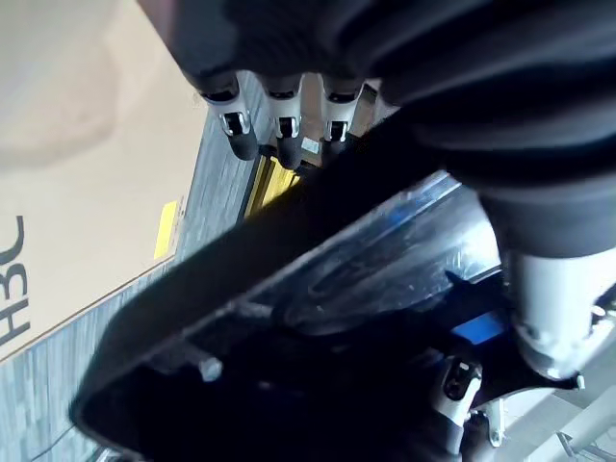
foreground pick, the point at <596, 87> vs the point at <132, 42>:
the point at <596, 87>
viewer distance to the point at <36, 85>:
23.1 cm
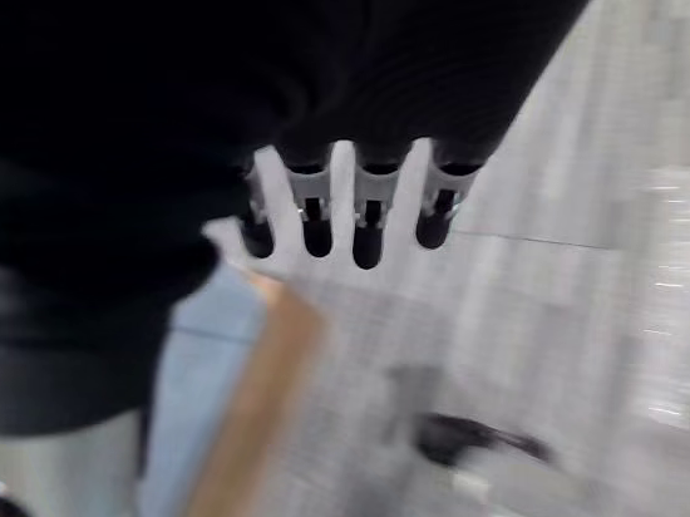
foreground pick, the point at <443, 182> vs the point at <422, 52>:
the point at <422, 52>
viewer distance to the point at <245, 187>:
10.9 cm
